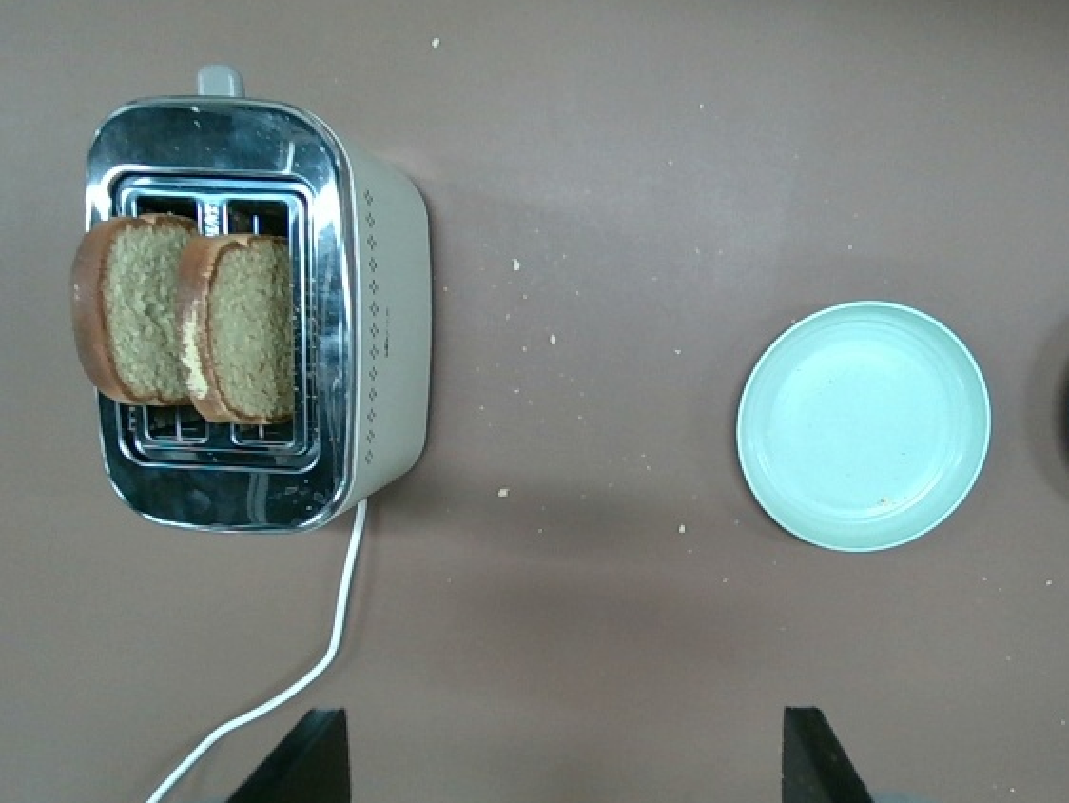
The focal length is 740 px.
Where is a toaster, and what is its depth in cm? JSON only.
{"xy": [217, 158], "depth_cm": 40.1}
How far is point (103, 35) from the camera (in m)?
0.562
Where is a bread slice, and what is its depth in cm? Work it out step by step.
Pixel: (124, 269)
Edge pixels: (128, 402), (136, 217)
Apparent size = sqrt((136 - 128)^2 + (402 - 217)^2) = 185 px
True size: about 9.8 cm
Distance = focal length * true size / apparent size = 740 * 9.8 / 185 = 39.2 cm
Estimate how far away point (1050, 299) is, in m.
0.575
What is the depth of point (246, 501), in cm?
43.2
